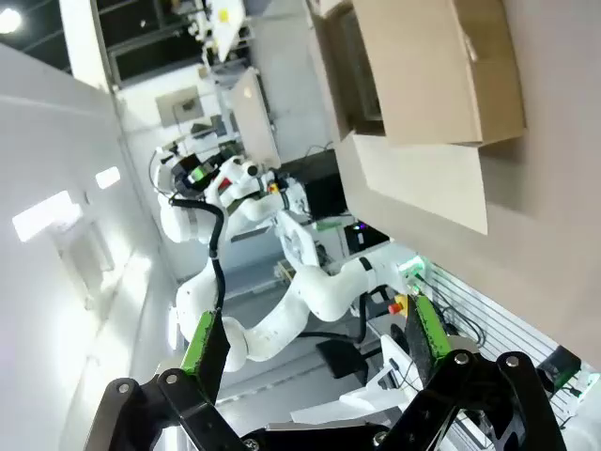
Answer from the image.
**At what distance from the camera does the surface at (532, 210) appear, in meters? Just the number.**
0.42

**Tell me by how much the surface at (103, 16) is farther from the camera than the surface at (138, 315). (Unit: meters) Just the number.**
1.08

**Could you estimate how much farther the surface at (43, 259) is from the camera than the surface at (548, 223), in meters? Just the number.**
1.59

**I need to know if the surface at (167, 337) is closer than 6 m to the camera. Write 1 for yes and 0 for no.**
1

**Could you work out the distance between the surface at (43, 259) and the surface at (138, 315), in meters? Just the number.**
1.76

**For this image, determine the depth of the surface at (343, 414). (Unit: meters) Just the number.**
1.10

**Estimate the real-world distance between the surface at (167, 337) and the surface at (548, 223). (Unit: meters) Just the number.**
4.69

